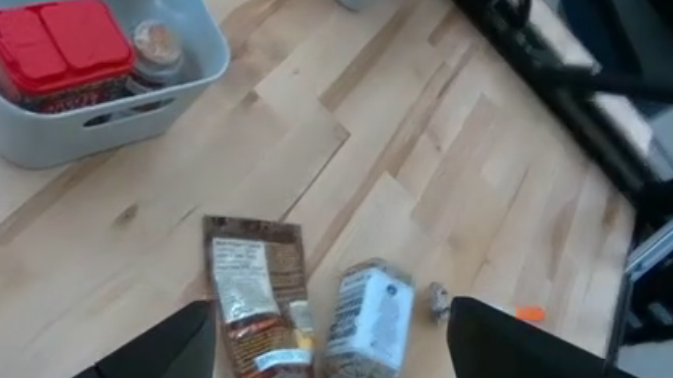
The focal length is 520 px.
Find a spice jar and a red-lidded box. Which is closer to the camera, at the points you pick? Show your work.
Spice jar: at (367, 336), depth ≈ 35.2 cm
Red-lidded box: at (60, 52), depth ≈ 26.1 cm
Compare the depths: 26.1 < 35.2
Closer to the camera: red-lidded box
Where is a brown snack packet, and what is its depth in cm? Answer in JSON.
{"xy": [253, 246], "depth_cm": 37.6}
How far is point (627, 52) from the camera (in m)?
1.46
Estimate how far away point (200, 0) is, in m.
0.32
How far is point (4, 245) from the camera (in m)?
0.30
